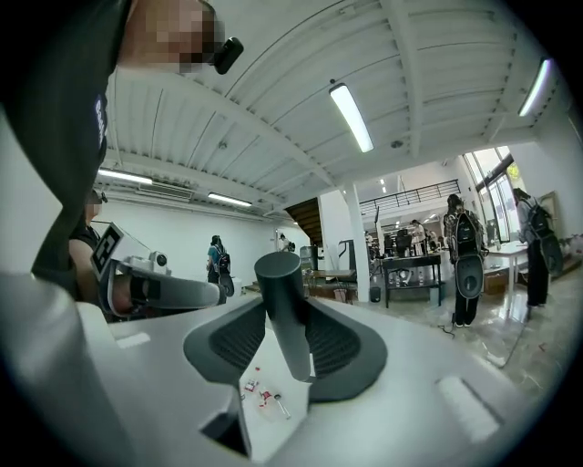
How far away does the point at (205, 154) sit from the point where this was shot, in metres? 2.04 meters
What depth does the camera see the point at (248, 106) at, in metres? 1.32 meters
How far from the camera would you say the point at (168, 170) is, in metres? 1.97 meters
